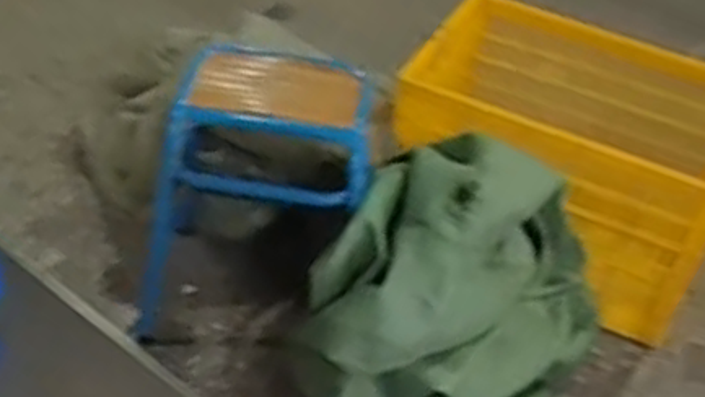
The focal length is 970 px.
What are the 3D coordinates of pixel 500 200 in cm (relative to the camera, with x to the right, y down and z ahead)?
(25.8, 0.5, 169.6)

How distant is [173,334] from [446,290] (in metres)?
0.60

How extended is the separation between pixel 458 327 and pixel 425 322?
6.4 cm

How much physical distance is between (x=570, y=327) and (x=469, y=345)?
0.33 meters

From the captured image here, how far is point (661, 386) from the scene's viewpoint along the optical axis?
75.06 inches

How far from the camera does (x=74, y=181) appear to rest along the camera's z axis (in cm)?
224.7

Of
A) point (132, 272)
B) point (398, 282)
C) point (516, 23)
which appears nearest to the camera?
point (398, 282)

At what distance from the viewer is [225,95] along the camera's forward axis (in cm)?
161.9

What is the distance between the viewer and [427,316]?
1536 millimetres

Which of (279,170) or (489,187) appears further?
(279,170)

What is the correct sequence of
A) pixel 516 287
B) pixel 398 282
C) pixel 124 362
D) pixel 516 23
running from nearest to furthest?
pixel 124 362
pixel 398 282
pixel 516 287
pixel 516 23

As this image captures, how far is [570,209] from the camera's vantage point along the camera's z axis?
1.90m

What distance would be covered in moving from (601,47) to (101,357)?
5.430 ft

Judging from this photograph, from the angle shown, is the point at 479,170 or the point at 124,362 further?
the point at 479,170

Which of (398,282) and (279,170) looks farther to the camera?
(279,170)

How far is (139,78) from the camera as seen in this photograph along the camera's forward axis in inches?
81.58

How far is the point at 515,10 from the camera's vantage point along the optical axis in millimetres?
2245

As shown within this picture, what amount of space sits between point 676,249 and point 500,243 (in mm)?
458

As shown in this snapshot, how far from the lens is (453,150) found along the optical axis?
1.74 m

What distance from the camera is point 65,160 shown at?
89.02 inches

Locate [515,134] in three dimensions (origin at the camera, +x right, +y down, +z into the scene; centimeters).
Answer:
(31.4, -12.3, 189.0)

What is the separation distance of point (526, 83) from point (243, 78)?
2.881 feet

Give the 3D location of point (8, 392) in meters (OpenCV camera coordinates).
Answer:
(-0.292, 0.165, 0.806)
